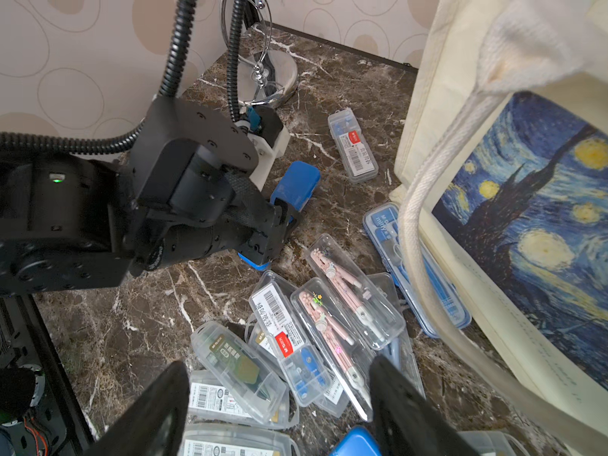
[request] how much further does the gripper need to advance to be level with the blue-lidded case at column 381, row 219
[reply] 0.242 m.
[request] how much further does the gripper need to advance to be level with the blue case at column 297, row 184
[reply] 0.286 m.
[request] Is the gripper pointing at the blue case at column 297, row 184 tightly enough, meaning within 0.02 m?
[reply] Nope.
[request] Would you need to slide right to line up with the blue-lidded case at column 381, row 219?
[reply] Yep.
